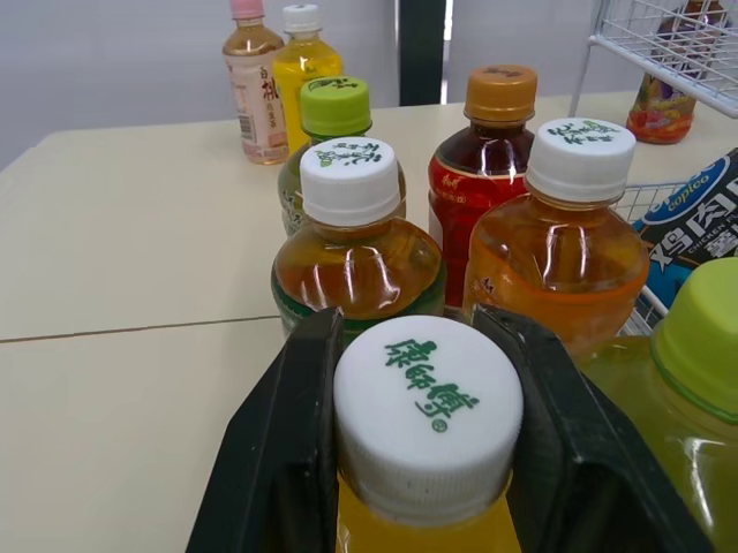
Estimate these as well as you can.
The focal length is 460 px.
Measured in 3D, the distance from the white cap at (429, 394) to the gold cap at (501, 91) is 16 centimetres.
The white cap at (429, 394) has a width of 3 centimetres.
In camera coordinates, the gold cap at (501, 91) has a depth of 19 centimetres.
